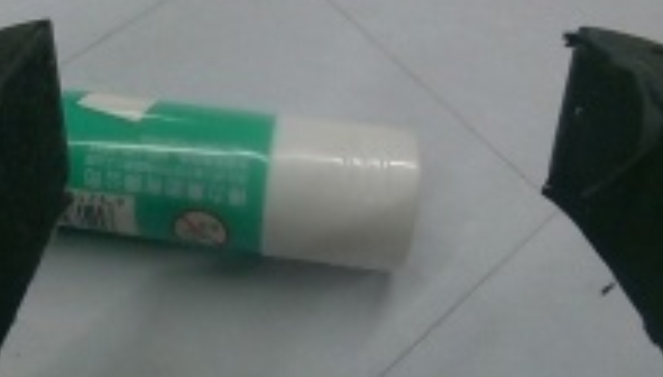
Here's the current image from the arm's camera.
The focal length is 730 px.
The surface at 425,324 has a depth from the camera of 14 centimetres.
The distance between the camera and the surface at 119,277 comes out to 14 centimetres.
For the surface at 614,99 versus the surface at 156,126, closer to the camera is the surface at 614,99.
The actual distance between the surface at 126,159 and the surface at 119,277 is close to 3 centimetres.
Between the surface at 472,250 and the surface at 126,159, the nearer to the camera turns out to be the surface at 126,159.
Seen from the camera, the surface at 496,25 lies at a depth of 17 centimetres.
The estimated distance from the surface at 425,324 to the surface at 156,126 is 6 centimetres.
Straight-line distance, the surface at 472,250 to the surface at 614,99: 6 centimetres.
